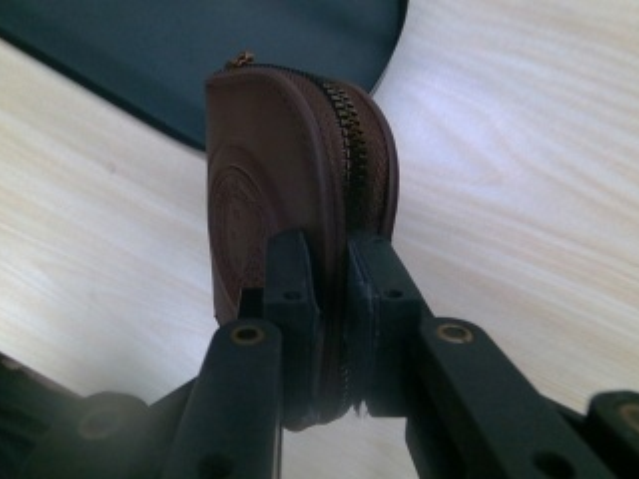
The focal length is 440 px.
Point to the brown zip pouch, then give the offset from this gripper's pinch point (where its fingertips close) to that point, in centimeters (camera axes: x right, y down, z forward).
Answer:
(292, 170), offset (-0.7, -2.5, 0.7)

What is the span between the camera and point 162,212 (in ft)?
0.837

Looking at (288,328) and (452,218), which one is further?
(452,218)

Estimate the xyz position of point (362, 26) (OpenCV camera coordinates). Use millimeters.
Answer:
(22, -111, 228)

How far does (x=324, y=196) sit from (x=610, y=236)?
203 millimetres

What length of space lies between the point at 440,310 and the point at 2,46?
30.3 cm

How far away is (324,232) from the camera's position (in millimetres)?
108

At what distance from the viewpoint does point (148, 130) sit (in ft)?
0.810

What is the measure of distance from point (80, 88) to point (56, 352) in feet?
0.563

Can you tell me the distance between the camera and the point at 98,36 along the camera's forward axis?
240 mm

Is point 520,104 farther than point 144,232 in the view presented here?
No

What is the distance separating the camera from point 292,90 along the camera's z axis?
0.117 m

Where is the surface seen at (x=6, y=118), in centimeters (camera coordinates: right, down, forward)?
(-19.3, -7.5, 25.2)

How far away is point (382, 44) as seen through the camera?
0.229 meters

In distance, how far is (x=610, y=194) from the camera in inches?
9.36

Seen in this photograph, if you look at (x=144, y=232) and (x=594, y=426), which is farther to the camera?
(x=144, y=232)

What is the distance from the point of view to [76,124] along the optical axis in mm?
250

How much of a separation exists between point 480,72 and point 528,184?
0.210 ft
